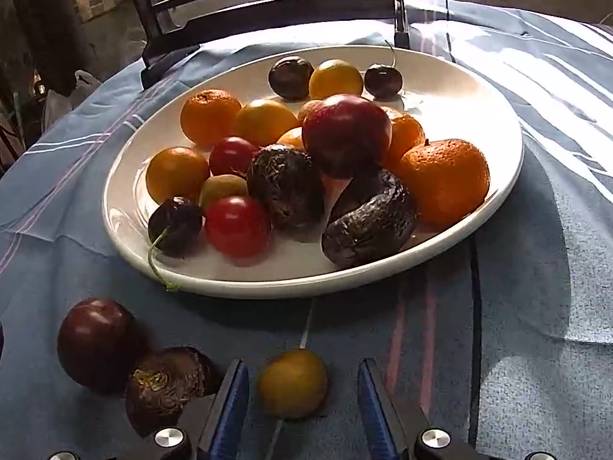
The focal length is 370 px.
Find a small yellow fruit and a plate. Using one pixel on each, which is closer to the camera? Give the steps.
Small yellow fruit: at (293, 384), depth ≈ 12.0 cm
Plate: at (499, 109), depth ≈ 17.7 cm
Compare the depths: 12.0 < 17.7
Closer to the camera: small yellow fruit
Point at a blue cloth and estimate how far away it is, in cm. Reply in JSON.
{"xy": [600, 288], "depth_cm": 12.3}
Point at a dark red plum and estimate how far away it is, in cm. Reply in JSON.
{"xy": [97, 342], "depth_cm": 13.1}
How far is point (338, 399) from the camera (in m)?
0.13
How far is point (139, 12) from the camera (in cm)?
38.0
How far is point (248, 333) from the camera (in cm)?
15.8
